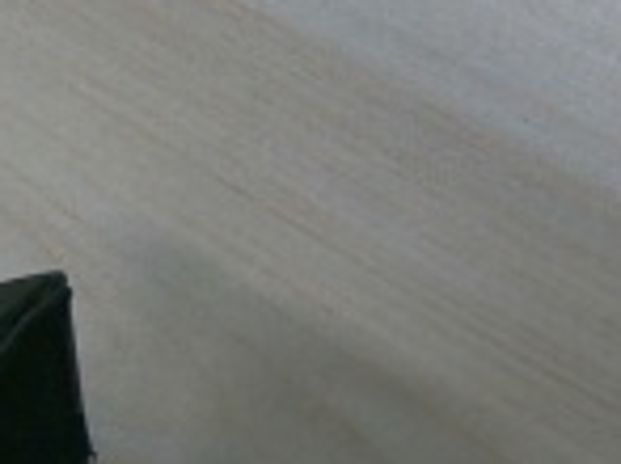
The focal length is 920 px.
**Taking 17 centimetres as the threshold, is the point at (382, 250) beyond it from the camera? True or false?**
false

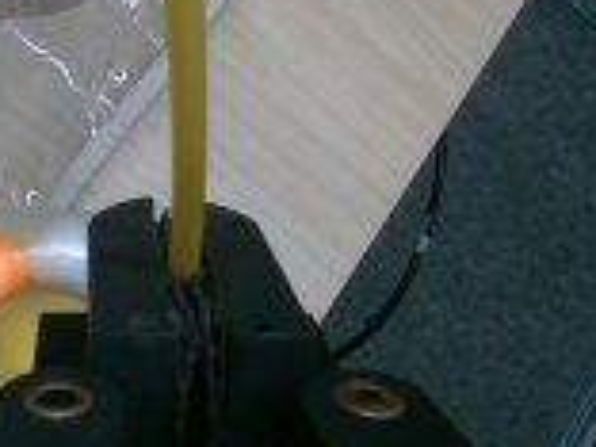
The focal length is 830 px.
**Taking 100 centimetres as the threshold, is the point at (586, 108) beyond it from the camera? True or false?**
true

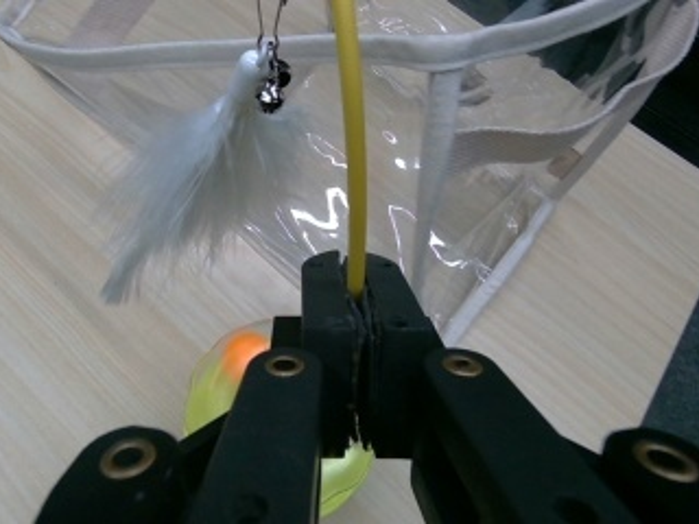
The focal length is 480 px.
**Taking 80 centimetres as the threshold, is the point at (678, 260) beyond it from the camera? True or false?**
false

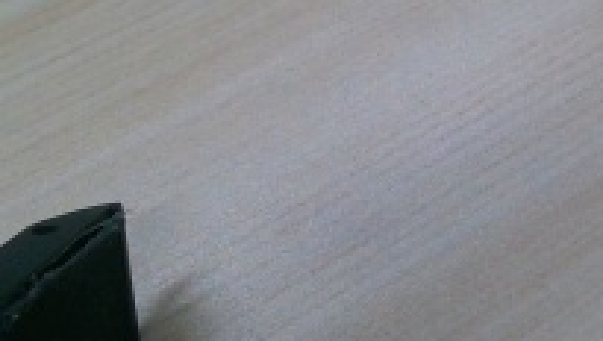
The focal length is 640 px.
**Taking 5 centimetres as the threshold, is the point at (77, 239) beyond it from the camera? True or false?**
true

